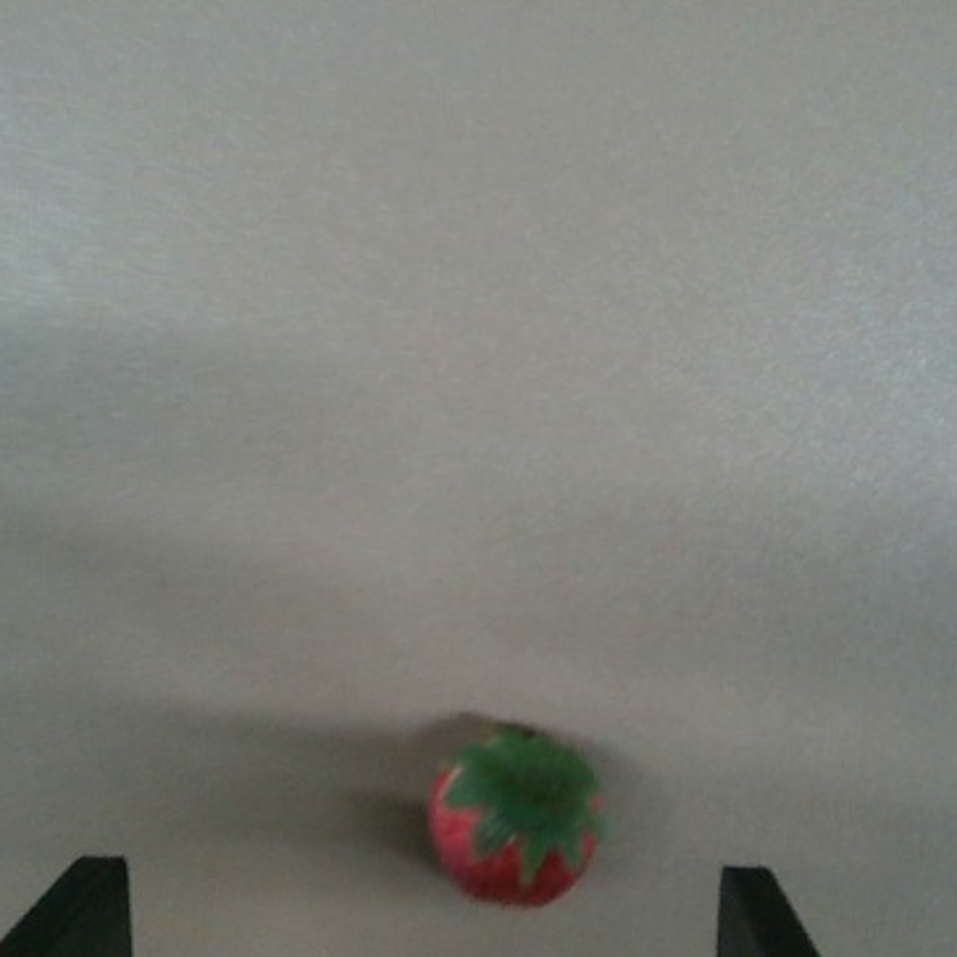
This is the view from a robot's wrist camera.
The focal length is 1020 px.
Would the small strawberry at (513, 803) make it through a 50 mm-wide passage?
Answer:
yes
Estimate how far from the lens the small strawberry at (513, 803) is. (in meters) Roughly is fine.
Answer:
0.18
